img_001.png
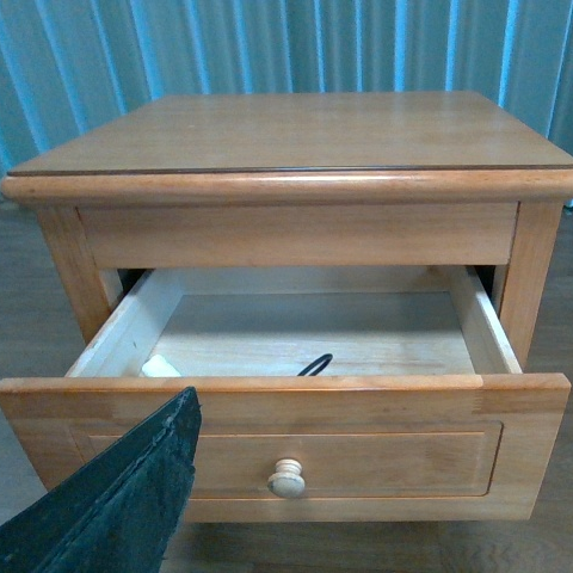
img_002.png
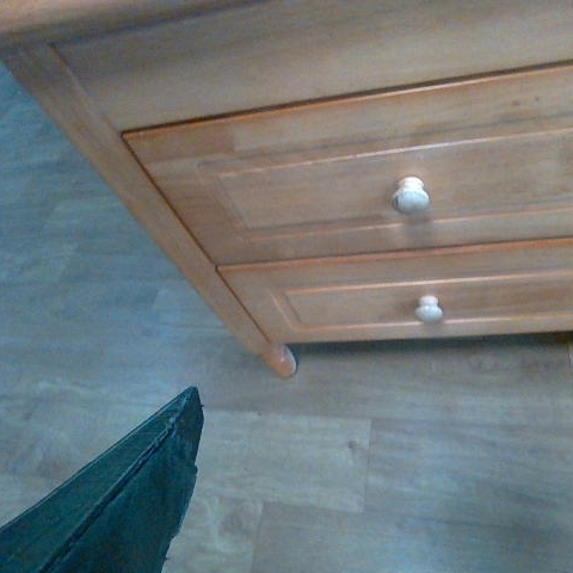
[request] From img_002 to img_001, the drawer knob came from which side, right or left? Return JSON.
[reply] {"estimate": "right"}
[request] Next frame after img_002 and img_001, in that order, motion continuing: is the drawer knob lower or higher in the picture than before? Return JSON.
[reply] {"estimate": "lower"}
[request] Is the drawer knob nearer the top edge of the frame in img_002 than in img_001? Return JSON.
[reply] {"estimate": "yes"}
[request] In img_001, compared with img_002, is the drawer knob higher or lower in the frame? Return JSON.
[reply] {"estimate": "lower"}
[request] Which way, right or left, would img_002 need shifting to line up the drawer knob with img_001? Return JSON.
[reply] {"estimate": "left"}
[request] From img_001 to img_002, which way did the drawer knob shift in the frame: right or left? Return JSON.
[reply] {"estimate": "right"}
